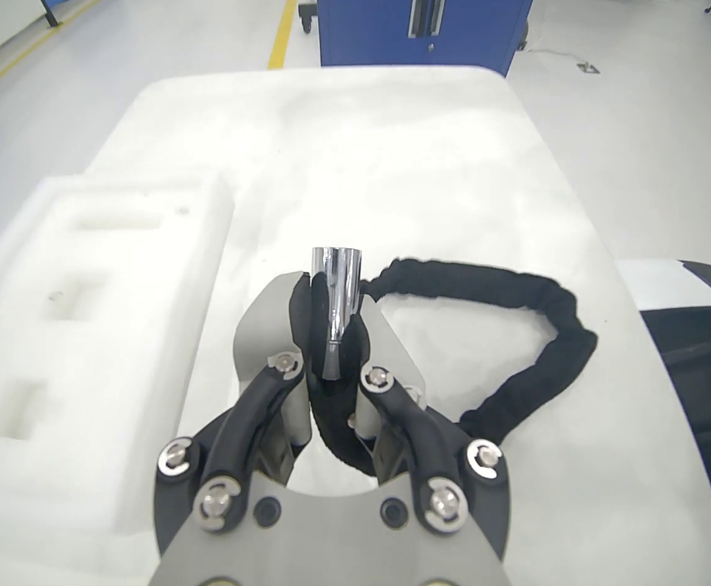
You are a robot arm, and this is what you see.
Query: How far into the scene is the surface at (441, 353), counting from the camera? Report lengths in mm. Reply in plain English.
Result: Approximately 234 mm.
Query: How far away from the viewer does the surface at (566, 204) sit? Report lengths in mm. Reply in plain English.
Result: Maybe 328 mm.
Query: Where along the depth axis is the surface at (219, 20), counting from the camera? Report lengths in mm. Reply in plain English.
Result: 2235 mm.
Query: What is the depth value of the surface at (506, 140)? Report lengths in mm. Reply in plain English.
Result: Depth: 392 mm.
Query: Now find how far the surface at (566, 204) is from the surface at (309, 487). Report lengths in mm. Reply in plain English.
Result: Estimated: 370 mm.
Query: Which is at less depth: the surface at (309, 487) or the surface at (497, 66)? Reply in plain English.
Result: It's the surface at (309, 487).
